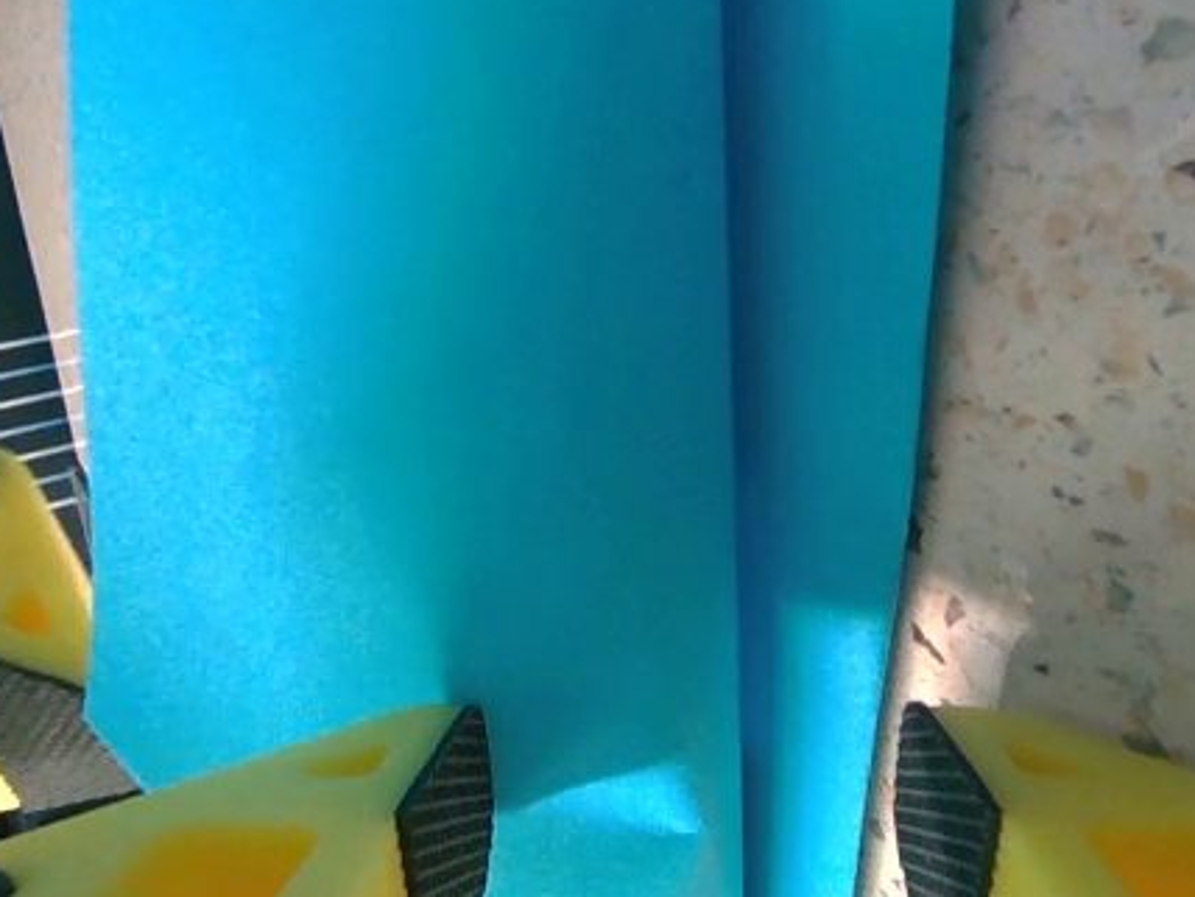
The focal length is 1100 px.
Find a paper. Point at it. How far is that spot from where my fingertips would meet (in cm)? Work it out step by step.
Where the fingertips would meet: pixel (696, 758), depth: about 9.3 cm
Paper: pixel (406, 20), depth: about 8.0 cm
Ahead = object depth - fingertip depth = 8.0 - 9.3 = -1.3 cm
Right of the fingertips: about -2.2 cm
Down from the fingertips: about -5.9 cm
Straight-line distance = sqrt(ahead^2 + right^2 + down^2) = sqrt((-1.3)^2 + (-2.2)^2 + (-5.9)^2) = 6.4 cm
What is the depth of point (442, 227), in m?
0.09
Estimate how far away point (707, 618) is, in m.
0.10
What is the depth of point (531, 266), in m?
0.09
